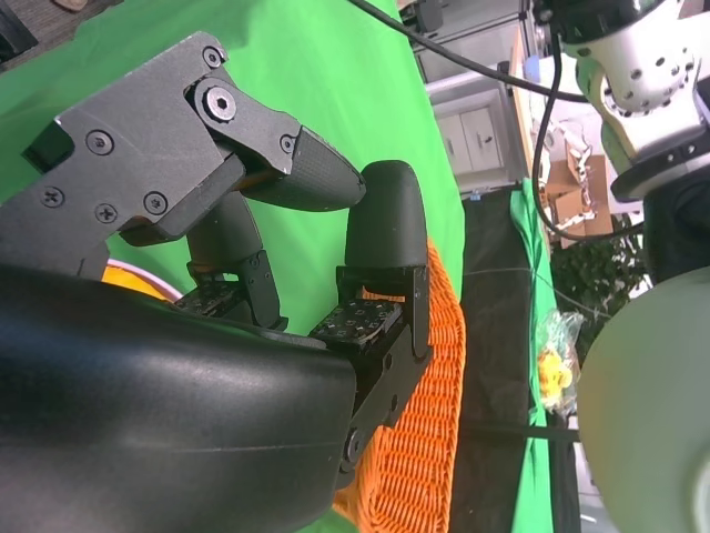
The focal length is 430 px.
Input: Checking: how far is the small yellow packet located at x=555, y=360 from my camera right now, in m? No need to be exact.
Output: 1.06 meters from the camera.
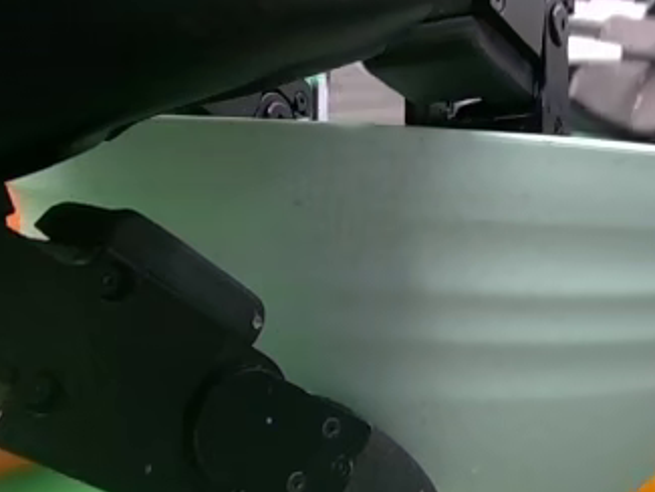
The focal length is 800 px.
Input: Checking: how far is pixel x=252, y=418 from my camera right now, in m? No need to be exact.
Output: 0.11 meters from the camera.
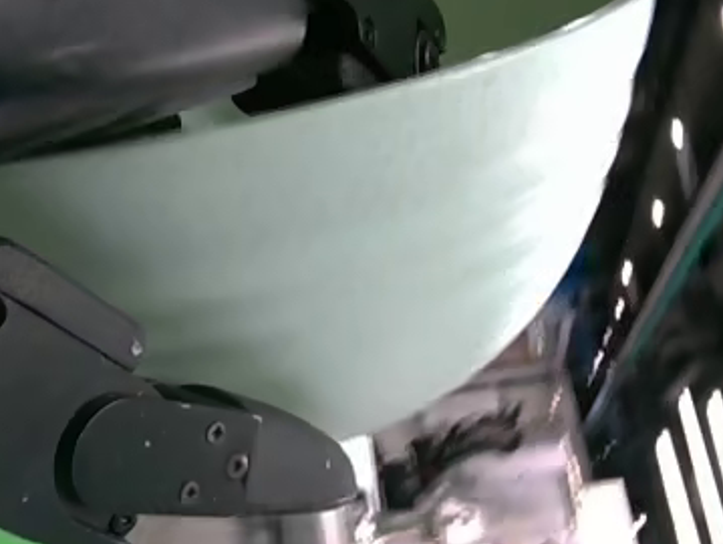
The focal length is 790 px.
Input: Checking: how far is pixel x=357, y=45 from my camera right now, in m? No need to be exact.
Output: 0.14 meters from the camera.
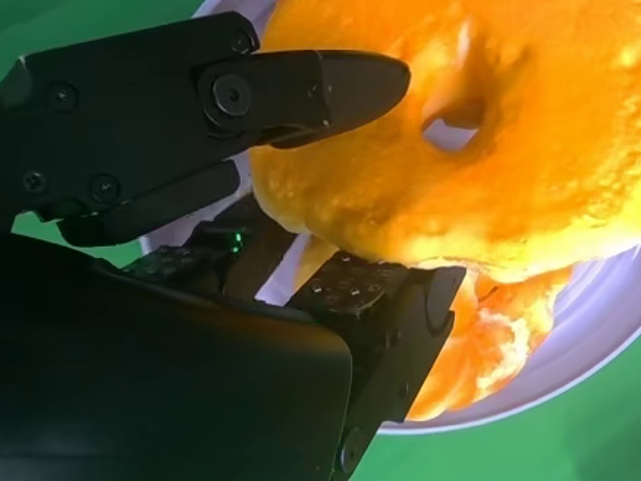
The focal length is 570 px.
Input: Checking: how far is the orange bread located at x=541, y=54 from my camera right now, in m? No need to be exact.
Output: 0.11 meters from the camera.
